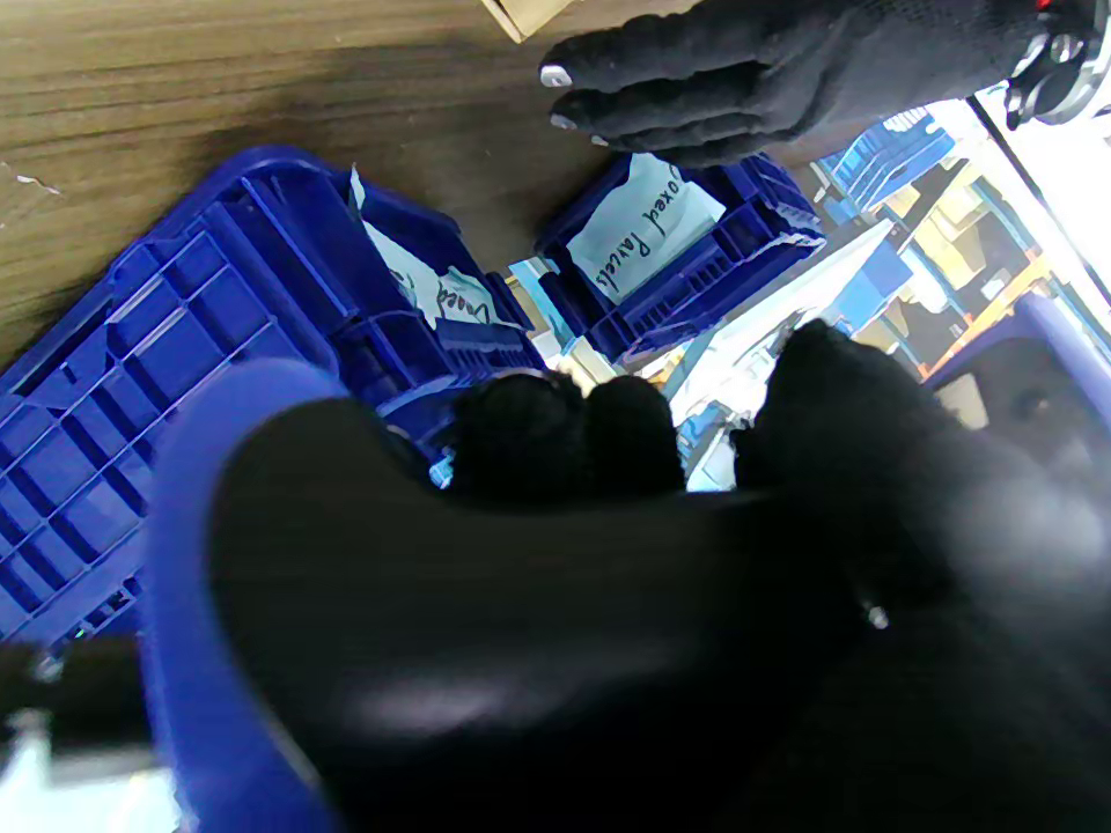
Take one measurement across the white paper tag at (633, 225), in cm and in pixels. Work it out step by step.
True span ~ 7.9 cm
Edges: (603, 200), (672, 258)
Span in pixels = sqrt((672 - 603)**2 + (258 - 200)**2) = 90 px
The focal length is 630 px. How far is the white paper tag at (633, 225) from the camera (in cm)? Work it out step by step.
Distance = focal length * true span / span in pixels = 630 * 7.9 / 90 = 55.3 cm
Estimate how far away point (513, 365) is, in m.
0.39
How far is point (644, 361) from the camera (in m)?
0.77
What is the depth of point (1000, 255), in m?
1.09
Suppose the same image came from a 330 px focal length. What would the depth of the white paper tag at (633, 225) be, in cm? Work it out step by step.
Distance = focal length * true span / span in pixels = 330 * 7.9 / 90 = 29.0 cm
